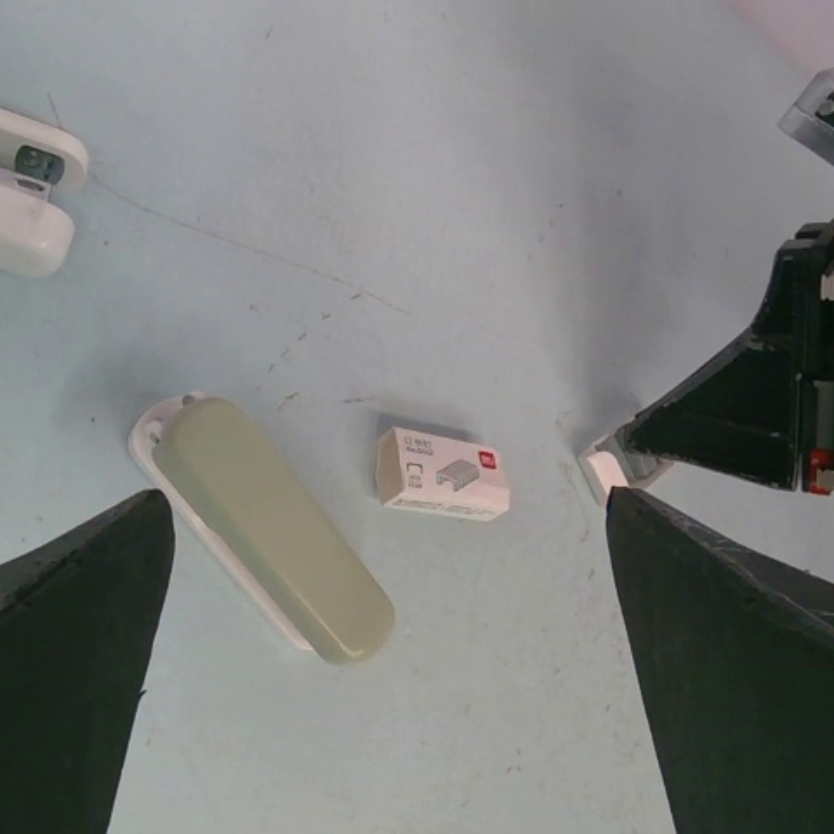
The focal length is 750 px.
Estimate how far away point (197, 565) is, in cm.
26.4
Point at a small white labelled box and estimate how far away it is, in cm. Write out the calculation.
Position in the image: (440, 476)
Edges: (376, 465), (507, 484)
Apparent span = √((507 − 376)² + (484 − 465)²) = 132 px
True span ≈ 5.8 cm
Depth = focal length × true span ÷ apparent span = 750 × 5.8 ÷ 132 = 33.0 cm
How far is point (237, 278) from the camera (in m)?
0.30
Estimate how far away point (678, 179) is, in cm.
49.1
